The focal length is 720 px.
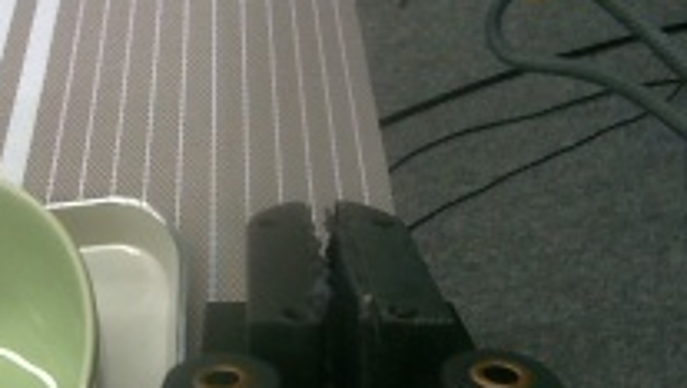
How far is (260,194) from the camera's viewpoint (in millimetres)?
267

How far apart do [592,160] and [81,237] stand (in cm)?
98.7

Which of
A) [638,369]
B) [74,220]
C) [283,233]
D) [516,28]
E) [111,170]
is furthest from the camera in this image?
[516,28]

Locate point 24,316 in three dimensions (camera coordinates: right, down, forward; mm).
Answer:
(-96, 37, 208)

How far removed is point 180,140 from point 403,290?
21.0 cm

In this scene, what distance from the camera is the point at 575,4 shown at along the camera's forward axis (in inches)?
52.57

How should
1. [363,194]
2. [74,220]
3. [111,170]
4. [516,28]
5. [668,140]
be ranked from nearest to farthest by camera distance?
[74,220]
[111,170]
[363,194]
[668,140]
[516,28]

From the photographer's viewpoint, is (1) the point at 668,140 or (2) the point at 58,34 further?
(1) the point at 668,140

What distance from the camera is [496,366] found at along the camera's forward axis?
7.3cm

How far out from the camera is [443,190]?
3.589 ft

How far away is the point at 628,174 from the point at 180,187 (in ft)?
3.140

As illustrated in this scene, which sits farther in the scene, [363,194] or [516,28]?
[516,28]

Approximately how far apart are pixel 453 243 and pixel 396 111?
0.873ft

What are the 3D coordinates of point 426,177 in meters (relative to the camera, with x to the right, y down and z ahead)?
(0.121, -0.024, 1.110)

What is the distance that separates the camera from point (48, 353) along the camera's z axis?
0.207 metres

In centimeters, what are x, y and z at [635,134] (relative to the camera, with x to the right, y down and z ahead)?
(43.3, -8.9, 114.5)

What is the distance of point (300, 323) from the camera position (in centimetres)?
7.8

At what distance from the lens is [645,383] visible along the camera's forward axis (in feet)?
2.965

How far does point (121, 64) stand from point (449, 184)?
2.733 feet

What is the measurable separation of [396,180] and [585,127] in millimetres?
304

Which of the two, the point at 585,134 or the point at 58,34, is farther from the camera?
the point at 585,134

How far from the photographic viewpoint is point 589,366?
919 mm

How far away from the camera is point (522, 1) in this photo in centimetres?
134.8
